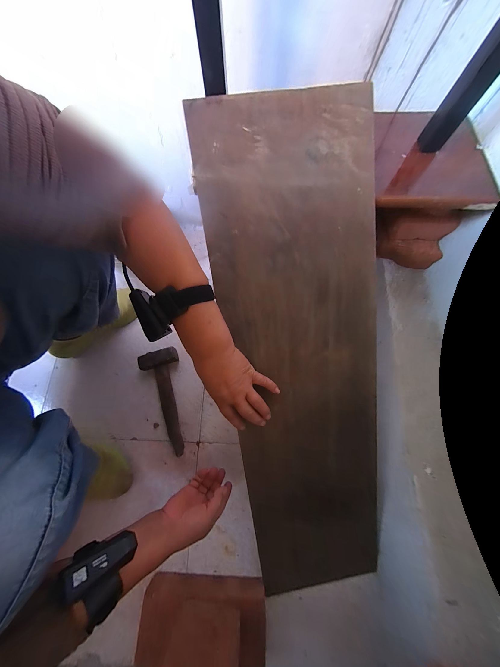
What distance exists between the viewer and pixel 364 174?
31.1cm

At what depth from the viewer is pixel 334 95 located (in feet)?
0.965

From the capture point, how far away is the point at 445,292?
0.452 meters

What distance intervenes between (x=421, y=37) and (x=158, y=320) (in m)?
0.555

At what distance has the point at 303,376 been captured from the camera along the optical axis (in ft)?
1.172

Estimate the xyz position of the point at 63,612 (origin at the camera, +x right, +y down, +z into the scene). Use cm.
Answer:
(-18.8, 28.2, 21.5)

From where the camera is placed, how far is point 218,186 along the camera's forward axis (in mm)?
299

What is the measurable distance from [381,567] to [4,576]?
59.5cm

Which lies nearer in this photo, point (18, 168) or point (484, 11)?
point (18, 168)

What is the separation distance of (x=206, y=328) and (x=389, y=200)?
0.343 m

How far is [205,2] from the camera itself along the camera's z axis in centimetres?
25.4

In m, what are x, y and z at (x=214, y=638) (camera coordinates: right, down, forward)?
(-0.057, 0.490, 0.343)

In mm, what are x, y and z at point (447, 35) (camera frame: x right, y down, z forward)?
(285, -429, 308)

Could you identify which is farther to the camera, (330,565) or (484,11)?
(330,565)

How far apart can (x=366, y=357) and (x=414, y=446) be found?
189 mm

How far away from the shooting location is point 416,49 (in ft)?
1.050

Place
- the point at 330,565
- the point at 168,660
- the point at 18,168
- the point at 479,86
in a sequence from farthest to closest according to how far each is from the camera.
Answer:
the point at 330,565 → the point at 168,660 → the point at 479,86 → the point at 18,168

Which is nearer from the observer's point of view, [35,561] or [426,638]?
[35,561]

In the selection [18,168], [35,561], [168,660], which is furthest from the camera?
[168,660]

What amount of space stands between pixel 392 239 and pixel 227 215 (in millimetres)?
354

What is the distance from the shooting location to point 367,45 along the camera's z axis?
0.313 meters

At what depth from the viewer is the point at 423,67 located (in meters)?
0.337

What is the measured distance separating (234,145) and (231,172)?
33 mm
